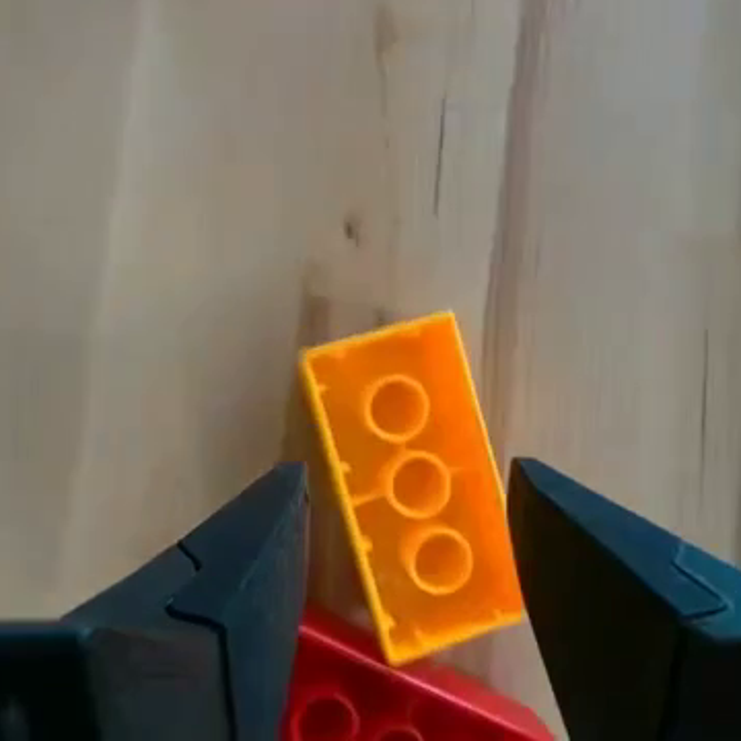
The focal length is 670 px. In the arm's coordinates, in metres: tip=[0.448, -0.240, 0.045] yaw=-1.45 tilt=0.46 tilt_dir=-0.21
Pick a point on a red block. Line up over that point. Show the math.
Red block: pixel (361, 696)
Where the gripper would land: (389, 476)
Error right in the picture ~ -0.005 m
Error up in the picture ~ -0.043 m
Picture right, in the arm's axes = (cos(yaw), sin(yaw)) = (cos(-1.45), sin(-1.45)) = (0.121, -0.993)
Picture up, in the arm's axes = (-sin(yaw), cos(yaw)) = (0.993, 0.121)
Move = error right * picture right + error up * picture up = -0.005 * (0.121, -0.993) + (-0.043) * (0.993, 0.121) = (-0.043, 0.000) m
Target = tip + move = (0.448, -0.240) + (-0.043, 0.000) = (0.405, -0.240) m
Distance to move = sqrt((-0.043)**2 + 0.000**2) = 0.043 m
Lined up before the move (within 0.02 m)? 0.043 >= 0.02, so no
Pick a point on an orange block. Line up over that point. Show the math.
Orange block: pixel (410, 490)
Where the gripper would land: (389, 476)
Error right in the picture ~ 0.004 m
Error up in the picture ~ -0.003 m
Picture right, in the arm's axes = (cos(yaw), sin(yaw)) = (cos(-1.45), sin(-1.45)) = (0.121, -0.993)
Picture up, in the arm's axes = (-sin(yaw), cos(yaw)) = (0.993, 0.121)
Move = error right * picture right + error up * picture up = 0.004 * (0.121, -0.993) + (-0.003) * (0.993, 0.121) = (-0.002, -0.004) m
Target = tip + move = (0.448, -0.240) + (-0.002, -0.004) = (0.446, -0.244) m
Distance to move = sqrt((-0.002)**2 + (-0.004)**2) = 0.004 m
Lined up before the move (within 0.02 m)? 0.004 < 0.02, so yes
